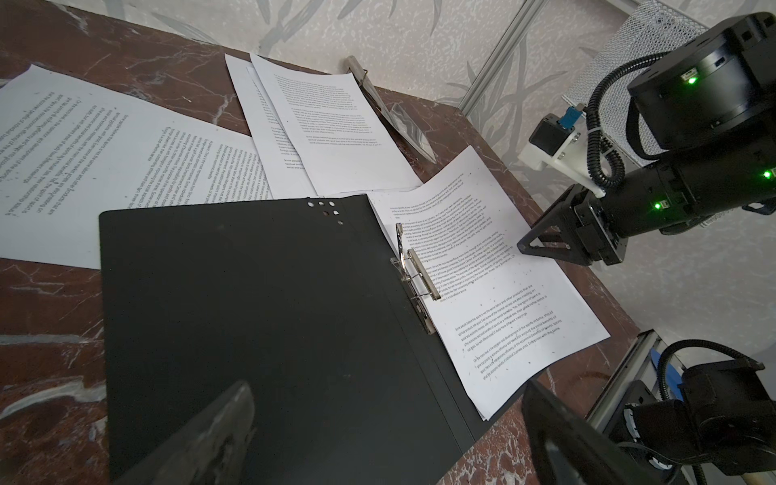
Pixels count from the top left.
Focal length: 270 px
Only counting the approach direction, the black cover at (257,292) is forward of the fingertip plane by 14.9 cm.
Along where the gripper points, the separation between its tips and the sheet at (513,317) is 24.7 cm.
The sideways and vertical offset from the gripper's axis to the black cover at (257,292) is 11.9 cm to the left and 6.7 cm down.
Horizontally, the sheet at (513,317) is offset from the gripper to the right.
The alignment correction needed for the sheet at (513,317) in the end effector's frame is 19.0 cm to the right and 18.5 cm down.
